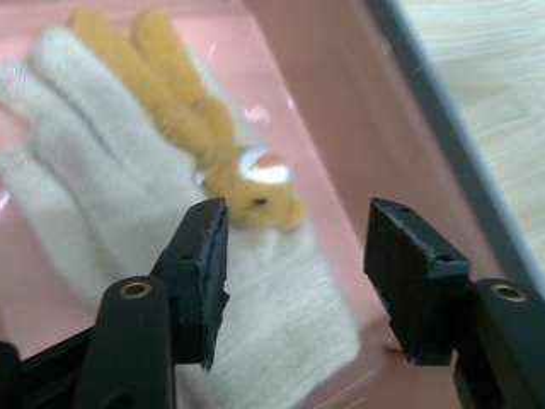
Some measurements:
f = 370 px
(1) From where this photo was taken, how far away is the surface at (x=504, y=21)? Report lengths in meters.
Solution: 0.33
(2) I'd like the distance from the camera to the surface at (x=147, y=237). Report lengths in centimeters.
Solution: 14
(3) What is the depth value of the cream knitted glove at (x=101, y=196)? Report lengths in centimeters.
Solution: 14
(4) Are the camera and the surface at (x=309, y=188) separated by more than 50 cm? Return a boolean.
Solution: false
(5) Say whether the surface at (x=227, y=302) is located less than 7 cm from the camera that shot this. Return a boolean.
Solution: false
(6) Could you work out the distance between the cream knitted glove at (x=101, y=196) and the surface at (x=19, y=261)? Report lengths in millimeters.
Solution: 60
